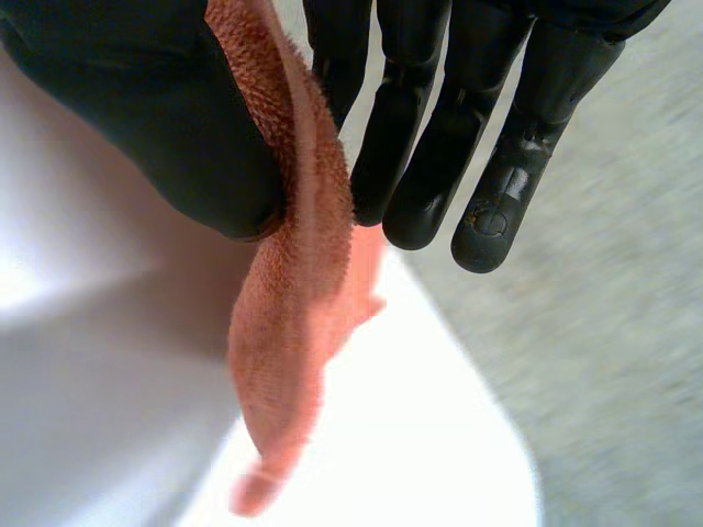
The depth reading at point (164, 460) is 19 cm.
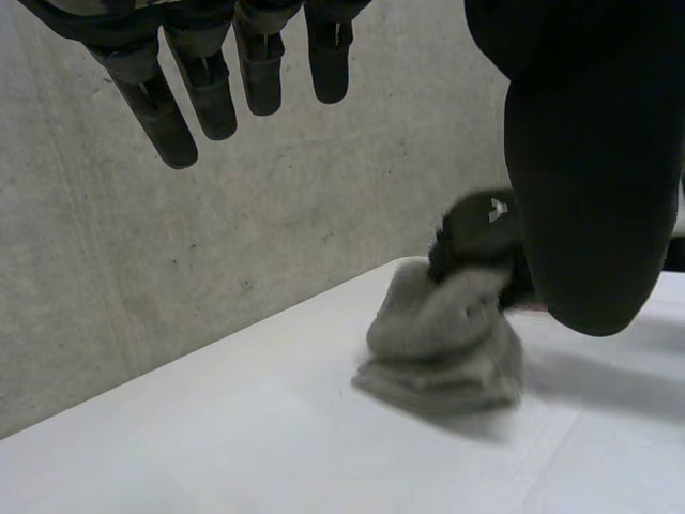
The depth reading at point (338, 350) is 60 cm.
